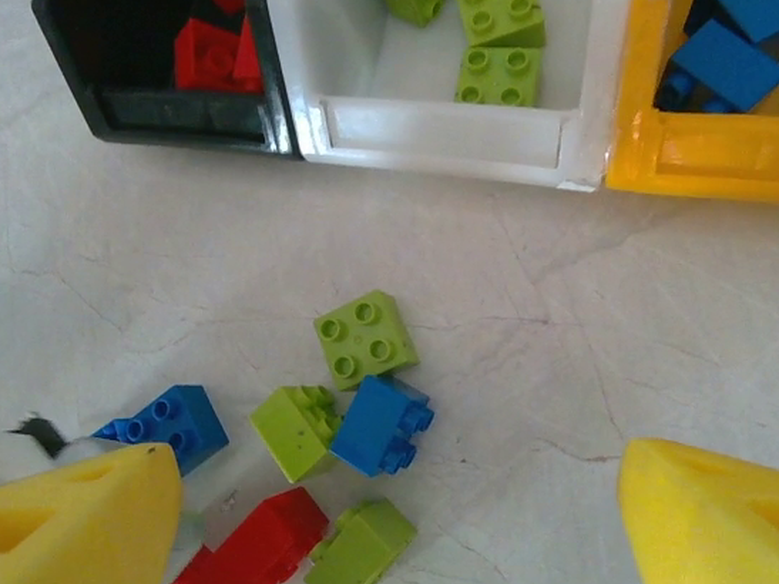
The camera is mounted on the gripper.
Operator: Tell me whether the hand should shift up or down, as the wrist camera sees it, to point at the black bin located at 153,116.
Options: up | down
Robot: up
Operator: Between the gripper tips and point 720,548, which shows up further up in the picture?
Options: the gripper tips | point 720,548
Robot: the gripper tips
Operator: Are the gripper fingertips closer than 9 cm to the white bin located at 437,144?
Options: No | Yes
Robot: No
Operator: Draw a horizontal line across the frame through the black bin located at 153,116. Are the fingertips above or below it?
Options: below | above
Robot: below
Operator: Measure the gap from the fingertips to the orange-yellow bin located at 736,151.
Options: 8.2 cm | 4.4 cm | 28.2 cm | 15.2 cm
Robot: 15.2 cm
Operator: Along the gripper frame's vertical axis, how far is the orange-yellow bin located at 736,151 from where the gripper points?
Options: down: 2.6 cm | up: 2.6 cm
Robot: up: 2.6 cm
